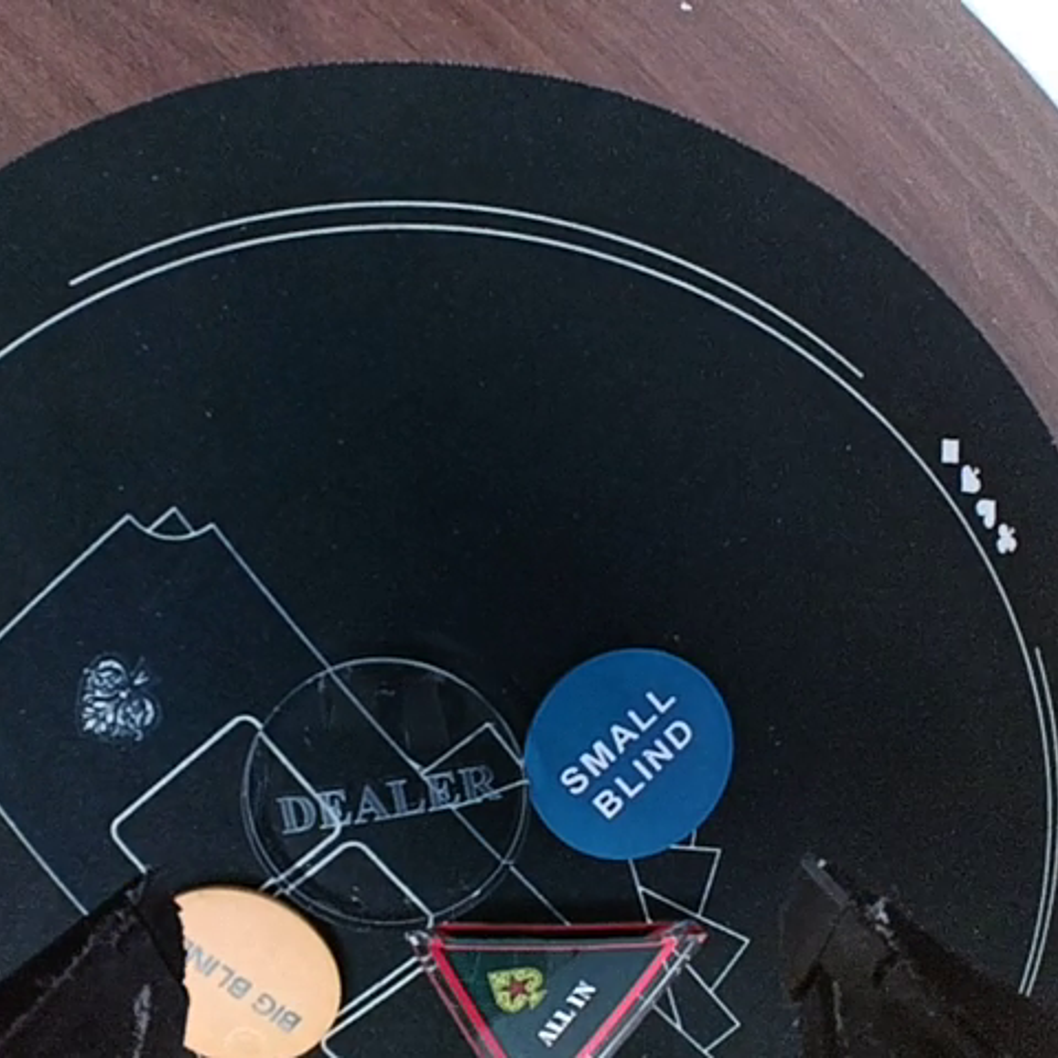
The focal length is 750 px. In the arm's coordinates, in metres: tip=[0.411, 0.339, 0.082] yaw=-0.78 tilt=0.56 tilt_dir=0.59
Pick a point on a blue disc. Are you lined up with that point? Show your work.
Blue disc: at (631, 732)
Spot straight below the gripper: (451, 814)
Gap right in the picture ≈ 0.040 m
Gap up in the picture ≈ 0.017 m
Picture right, in the arm's axes = (cos(yaw), sin(yaw)) = (cos(-0.78), sin(-0.78)) = (0.711, -0.703)
Picture up, in the arm's axes = (-sin(yaw), cos(yaw)) = (0.703, 0.711)
Move = gap right × picture right + gap up × picture up = 0.040 × (0.711, -0.703) + 0.017 × (0.703, 0.711) = (0.040, -0.016) m
Goal = tip + move = (0.411, 0.339) + (0.040, -0.016) = (0.451, 0.323) m
Length of the move = √(0.040² + (-0.016)²) = 0.043 m
Lined up (within 0.02 m)? 0.043 ≥ 0.02, so no
